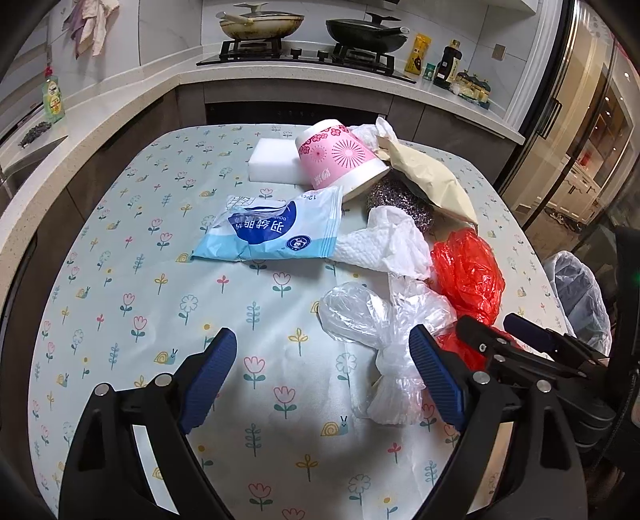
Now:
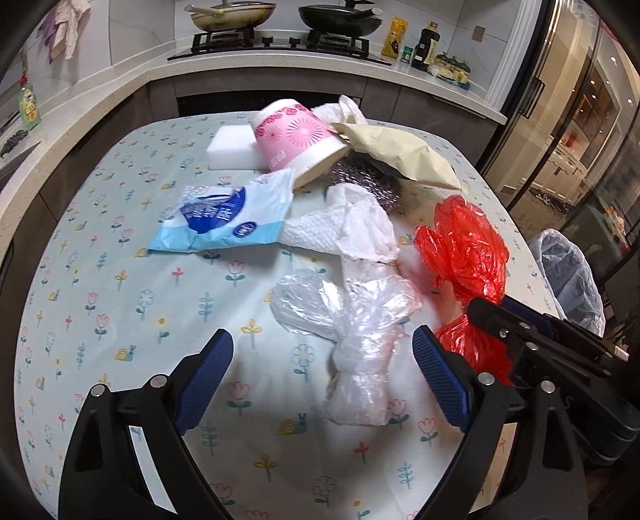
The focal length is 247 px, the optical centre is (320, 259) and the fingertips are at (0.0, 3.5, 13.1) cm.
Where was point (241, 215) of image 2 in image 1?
[293, 228]
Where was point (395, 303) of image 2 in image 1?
[434, 316]
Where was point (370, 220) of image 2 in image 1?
[410, 241]
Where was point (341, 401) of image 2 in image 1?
[381, 403]
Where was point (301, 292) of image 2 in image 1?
[350, 303]
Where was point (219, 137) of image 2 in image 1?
[259, 149]
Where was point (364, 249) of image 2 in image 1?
[406, 267]
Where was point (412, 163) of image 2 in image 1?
[441, 191]
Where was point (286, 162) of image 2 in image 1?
[331, 180]
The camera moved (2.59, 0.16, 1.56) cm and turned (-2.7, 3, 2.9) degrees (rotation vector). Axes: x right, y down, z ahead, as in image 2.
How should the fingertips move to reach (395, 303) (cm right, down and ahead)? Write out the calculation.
Match in image 1: (434, 316)
Lens distortion: too large to triangulate
Depth: about 14.2 cm
Right of the camera: about 4.5 cm
Down from the camera: about 2.6 cm
Offset = (right, down, depth) - fingertips = (4.5, 2.6, 14.2) - (0.0, 3.5, 13.1) = (4.5, -0.9, 1.1) cm
Between the fingers? maybe
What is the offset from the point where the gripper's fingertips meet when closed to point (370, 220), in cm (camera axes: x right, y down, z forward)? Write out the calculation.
Match in image 1: (410, 241)
Lens distortion: too large to triangulate
Depth: about 18.3 cm
Right of the camera = (x - centre x) * depth / focal length = (370 - 320) * 18.3 / 247 = 3.7 cm
Down from the camera = (y - centre y) * depth / focal length = (220 - 259) * 18.3 / 247 = -2.9 cm
Offset = (right, down, depth) - fingertips = (3.7, -2.9, 18.3) - (0.0, 3.5, 13.1) = (3.7, -6.4, 5.2) cm
Between the fingers? no
